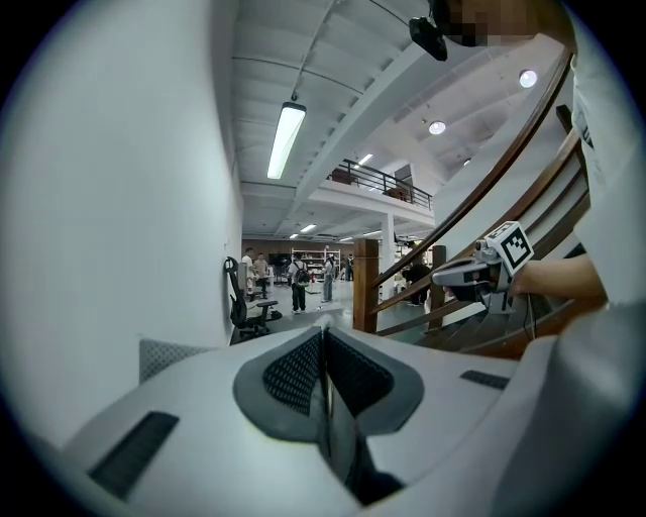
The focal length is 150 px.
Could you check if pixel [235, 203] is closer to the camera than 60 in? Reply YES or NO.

NO.

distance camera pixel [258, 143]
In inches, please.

62.1 in.

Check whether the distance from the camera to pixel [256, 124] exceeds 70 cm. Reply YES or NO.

YES.

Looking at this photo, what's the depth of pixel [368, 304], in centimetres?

116.0 cm.

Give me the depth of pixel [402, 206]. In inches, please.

156.3 in.

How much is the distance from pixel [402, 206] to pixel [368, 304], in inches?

152.1 in.

